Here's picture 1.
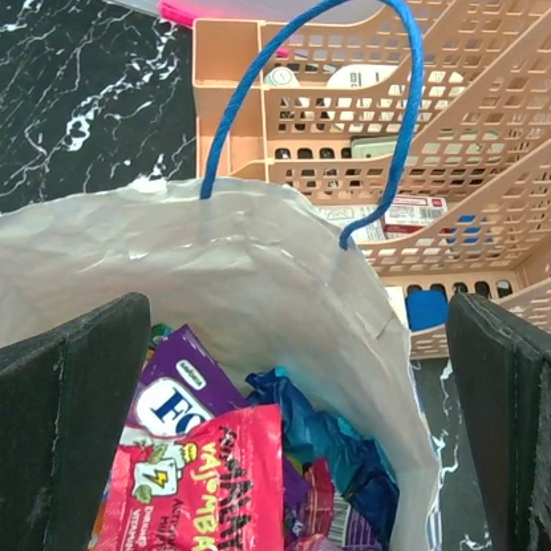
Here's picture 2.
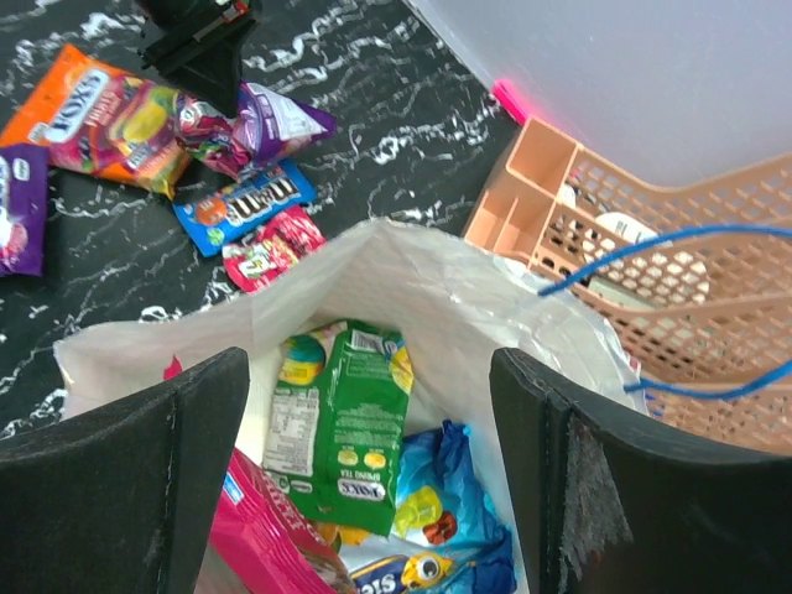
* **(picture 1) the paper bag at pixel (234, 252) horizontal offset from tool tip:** 4.2 cm to the left
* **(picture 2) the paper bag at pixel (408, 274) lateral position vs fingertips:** 1.7 cm to the right
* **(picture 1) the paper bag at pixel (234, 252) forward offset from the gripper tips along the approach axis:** 9.9 cm
